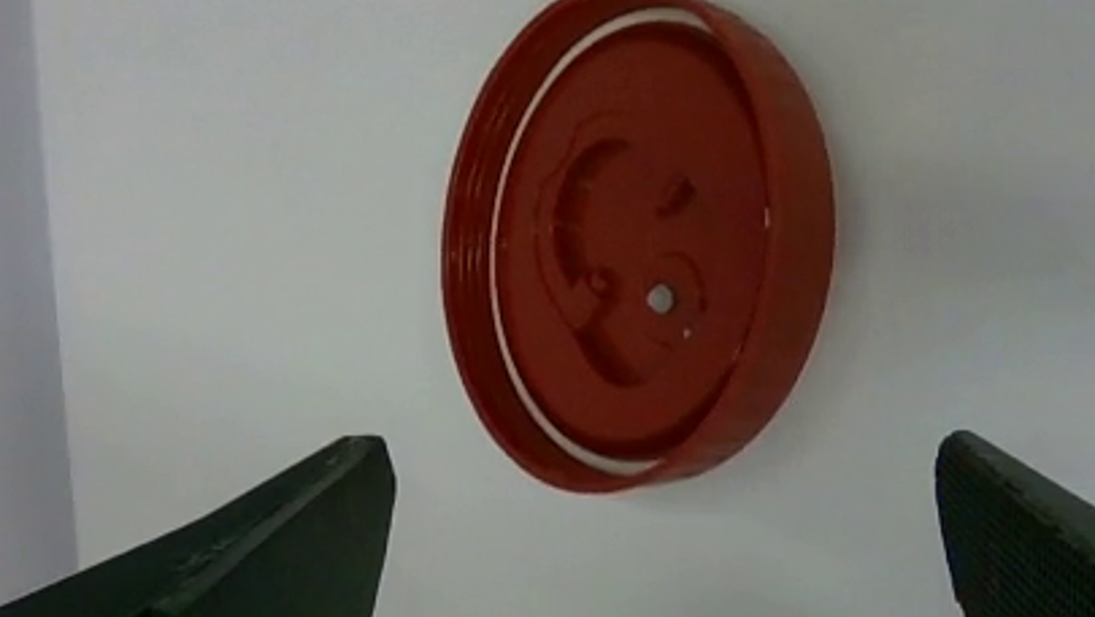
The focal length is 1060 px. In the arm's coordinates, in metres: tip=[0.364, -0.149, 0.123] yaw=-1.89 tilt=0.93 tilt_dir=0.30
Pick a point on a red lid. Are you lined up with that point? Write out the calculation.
Red lid: pixel (639, 220)
Spot straight below the gripper: (951, 355)
Error right in the image ≈ -0.066 m
Error up in the image ≈ 0.029 m
Image right, in the arm's axes = (cos(yaw), sin(yaw)) = (cos(-1.89), sin(-1.89)) = (-0.314, -0.949)
Image up, in the arm's axes = (-sin(yaw), cos(yaw)) = (0.949, -0.314)
Move = error right * image right + error up * image up = -0.066 * (-0.314, -0.949) + 0.029 * (0.949, -0.314) = (0.048, 0.054) m
Goal = tip + move = (0.364, -0.149) + (0.048, 0.054) = (0.412, -0.095) m
Length of the move = sqrt(0.048^2 + 0.054^2) = 0.072 m
Lined up (within 0.02 m)? 0.072 >= 0.02, so no
